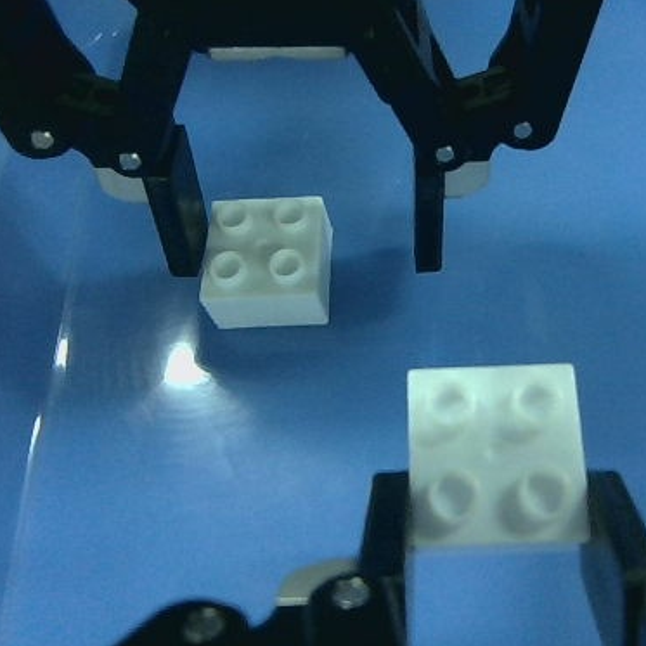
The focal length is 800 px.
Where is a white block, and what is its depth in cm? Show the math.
Pixel: (496, 440)
Endpoints: (494, 368), (500, 543)
Apparent size = sqrt((500 - 494)^2 + (543 - 368)^2) = 175 px
Actual size: about 3.1 cm
Distance from the camera = focal length * actual size / apparent size = 800 * 3.1 / 175 = 14.2 cm
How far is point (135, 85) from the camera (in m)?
0.173
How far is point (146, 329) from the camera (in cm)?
23.2
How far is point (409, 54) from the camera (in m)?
0.169
